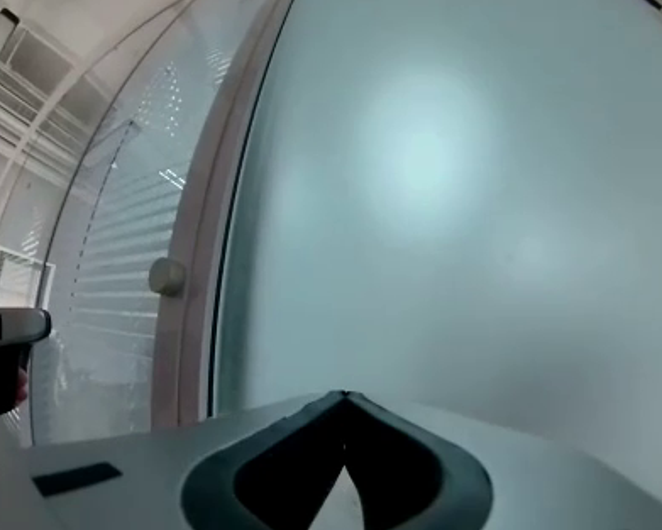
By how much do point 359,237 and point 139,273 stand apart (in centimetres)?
23.6

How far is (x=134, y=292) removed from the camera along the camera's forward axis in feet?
0.788

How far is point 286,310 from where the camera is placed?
0.209 m

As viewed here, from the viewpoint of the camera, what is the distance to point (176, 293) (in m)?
0.198

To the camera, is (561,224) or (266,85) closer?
(561,224)

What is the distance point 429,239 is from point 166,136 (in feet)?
1.181

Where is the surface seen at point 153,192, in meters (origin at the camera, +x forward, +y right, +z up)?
(0.276, -0.217, 0.088)

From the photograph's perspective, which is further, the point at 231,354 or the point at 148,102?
the point at 148,102

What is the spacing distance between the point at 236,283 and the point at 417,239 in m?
0.164

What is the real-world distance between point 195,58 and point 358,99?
0.353m

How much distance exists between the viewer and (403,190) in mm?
209

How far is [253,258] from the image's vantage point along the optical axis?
230mm

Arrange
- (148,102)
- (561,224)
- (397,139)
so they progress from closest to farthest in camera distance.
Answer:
(561,224) → (397,139) → (148,102)

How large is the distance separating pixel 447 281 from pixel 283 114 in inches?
9.81

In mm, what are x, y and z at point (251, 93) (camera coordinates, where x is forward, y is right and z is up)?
(264, -96, 200)

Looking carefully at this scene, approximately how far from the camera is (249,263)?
0.230 meters

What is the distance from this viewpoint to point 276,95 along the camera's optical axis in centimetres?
27.8

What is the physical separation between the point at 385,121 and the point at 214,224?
19.1 cm

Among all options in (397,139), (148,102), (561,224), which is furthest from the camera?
(148,102)

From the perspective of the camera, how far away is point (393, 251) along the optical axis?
0.198 meters

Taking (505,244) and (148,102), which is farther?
(148,102)

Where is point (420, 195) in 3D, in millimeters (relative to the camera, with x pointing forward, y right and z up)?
(204, 75, 59)

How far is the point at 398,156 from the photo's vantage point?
21.8 centimetres
